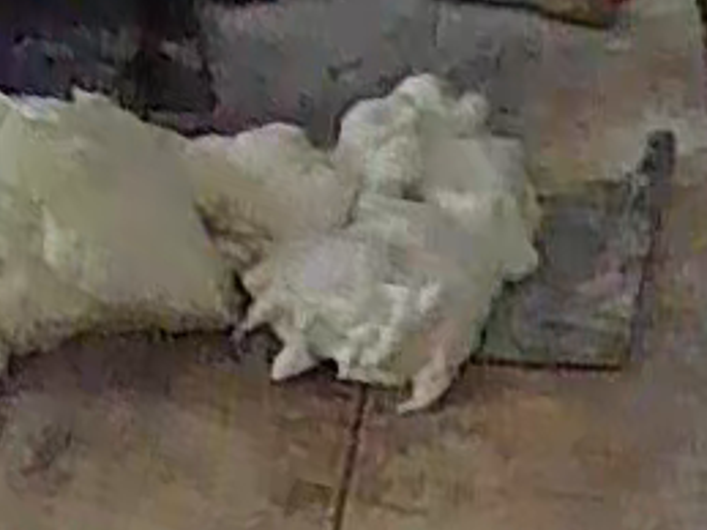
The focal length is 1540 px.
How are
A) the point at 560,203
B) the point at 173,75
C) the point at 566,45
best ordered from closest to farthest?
the point at 560,203, the point at 173,75, the point at 566,45

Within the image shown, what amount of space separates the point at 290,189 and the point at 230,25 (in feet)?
1.16

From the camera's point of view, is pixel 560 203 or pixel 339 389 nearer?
pixel 339 389

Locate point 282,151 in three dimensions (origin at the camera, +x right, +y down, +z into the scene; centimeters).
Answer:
(-4.6, -7.4, 100.7)

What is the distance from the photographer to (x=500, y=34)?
1.55m

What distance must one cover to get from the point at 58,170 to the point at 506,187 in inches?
12.05

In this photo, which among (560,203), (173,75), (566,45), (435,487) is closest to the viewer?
(435,487)

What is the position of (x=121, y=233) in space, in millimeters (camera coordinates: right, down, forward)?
(-150, -20, 1003)

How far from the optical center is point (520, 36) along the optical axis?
1.54 meters

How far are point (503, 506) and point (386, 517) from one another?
2.44 inches

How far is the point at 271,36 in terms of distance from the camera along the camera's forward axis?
4.307ft

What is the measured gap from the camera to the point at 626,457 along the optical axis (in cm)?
83.3

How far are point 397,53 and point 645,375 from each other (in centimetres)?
79.3

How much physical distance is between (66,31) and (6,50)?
6.0cm

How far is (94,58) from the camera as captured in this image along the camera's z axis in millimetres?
1267

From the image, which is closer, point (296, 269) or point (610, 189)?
point (296, 269)

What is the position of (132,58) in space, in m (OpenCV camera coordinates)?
(-0.182, -0.170, 1.288)

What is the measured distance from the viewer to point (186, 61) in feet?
4.31

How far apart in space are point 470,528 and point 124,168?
373 millimetres

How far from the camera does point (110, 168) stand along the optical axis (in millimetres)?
1008

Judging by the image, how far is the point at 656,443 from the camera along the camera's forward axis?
85.7 cm

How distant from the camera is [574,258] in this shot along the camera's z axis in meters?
1.15

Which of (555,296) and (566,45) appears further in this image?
(566,45)
